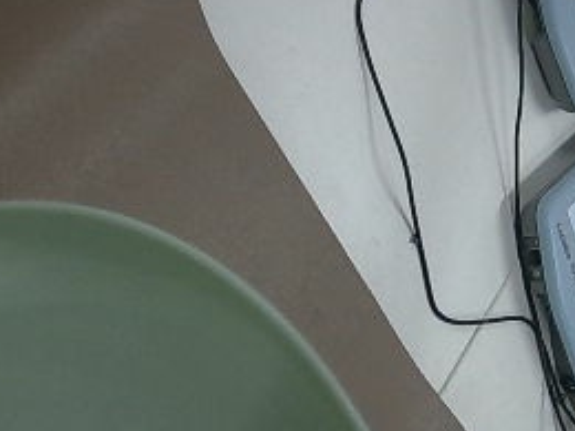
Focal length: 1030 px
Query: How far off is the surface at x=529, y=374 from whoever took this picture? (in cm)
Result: 76.7 cm
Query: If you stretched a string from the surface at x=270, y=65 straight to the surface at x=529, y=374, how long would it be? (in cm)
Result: 32.5 cm
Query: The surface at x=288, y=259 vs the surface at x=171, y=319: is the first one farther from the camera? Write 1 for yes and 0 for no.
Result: 1
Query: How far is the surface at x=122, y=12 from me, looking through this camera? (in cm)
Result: 41.2 cm
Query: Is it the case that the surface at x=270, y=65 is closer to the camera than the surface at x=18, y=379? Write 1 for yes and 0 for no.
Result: 0
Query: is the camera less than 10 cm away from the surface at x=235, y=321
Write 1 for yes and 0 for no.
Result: 0
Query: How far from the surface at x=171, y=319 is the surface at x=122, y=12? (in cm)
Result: 23.5 cm
